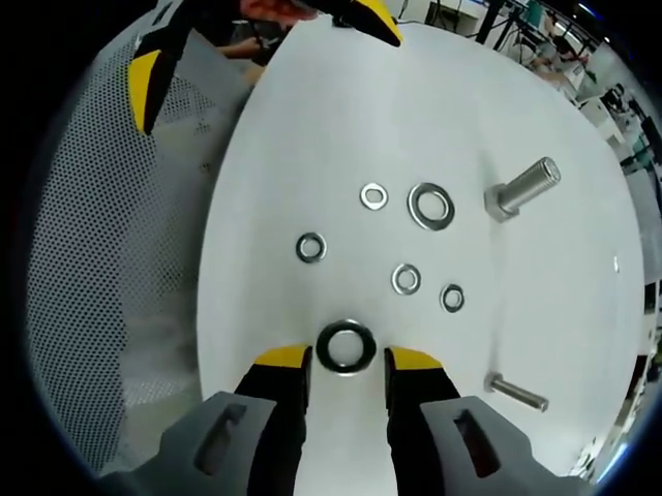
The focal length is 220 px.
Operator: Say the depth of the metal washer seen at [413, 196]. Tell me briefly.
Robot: From the lens, the metal washer seen at [413, 196] is about 14.4 cm away.
